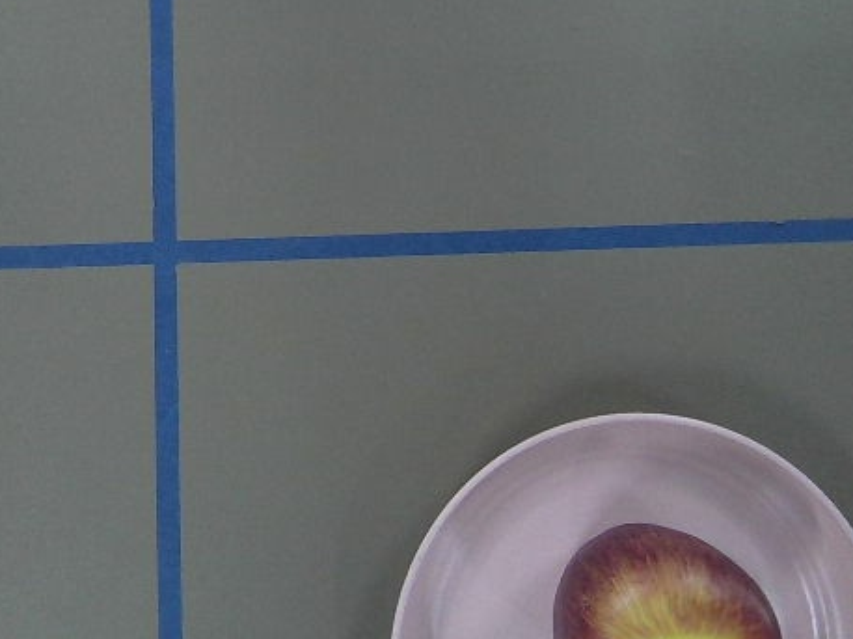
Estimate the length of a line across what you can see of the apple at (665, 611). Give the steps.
Actual size ≈ 7.6 cm
Edge pixels: (554, 611), (771, 611)
Size in pixels = 771 - 554 = 217 px
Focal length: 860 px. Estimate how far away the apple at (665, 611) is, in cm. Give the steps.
Depth = focal length * actual size / size in pixels = 860 * 7.6 / 217 = 30.1 cm
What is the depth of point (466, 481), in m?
0.374
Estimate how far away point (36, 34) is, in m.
0.387
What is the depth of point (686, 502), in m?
0.365
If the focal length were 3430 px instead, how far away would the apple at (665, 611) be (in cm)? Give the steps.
Depth = focal length * actual size / size in pixels = 3430 * 7.6 / 217 = 120.1 cm
